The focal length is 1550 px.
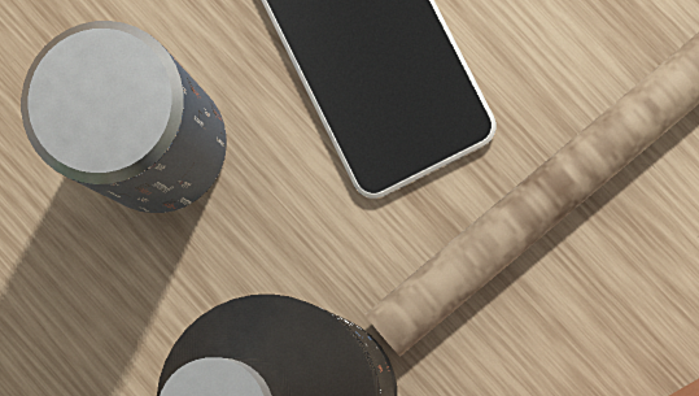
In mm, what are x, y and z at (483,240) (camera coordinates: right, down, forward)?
(60, 19, 694)

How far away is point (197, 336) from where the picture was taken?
1.709 feet

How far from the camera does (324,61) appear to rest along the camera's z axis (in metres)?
0.726

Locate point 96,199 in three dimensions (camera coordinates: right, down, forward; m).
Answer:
(-0.120, 0.001, 0.735)

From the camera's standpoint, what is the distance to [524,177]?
2.367 ft

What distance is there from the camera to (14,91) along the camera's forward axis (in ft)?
2.440

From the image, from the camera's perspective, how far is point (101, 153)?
0.612 metres

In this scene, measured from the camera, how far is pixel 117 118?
2.013 feet

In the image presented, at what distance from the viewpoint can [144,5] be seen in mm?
744

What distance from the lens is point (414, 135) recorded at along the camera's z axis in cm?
71.9

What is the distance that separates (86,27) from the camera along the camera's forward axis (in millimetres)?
620
